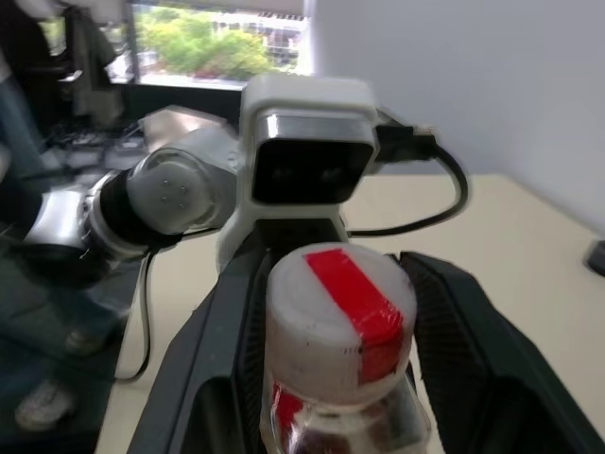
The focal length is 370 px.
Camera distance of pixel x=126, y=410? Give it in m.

about 0.308 m

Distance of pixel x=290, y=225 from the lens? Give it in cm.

about 15.0 cm

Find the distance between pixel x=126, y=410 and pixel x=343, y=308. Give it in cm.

about 30.7 cm

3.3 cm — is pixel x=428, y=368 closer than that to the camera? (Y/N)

N

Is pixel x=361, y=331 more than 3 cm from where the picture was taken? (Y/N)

Y

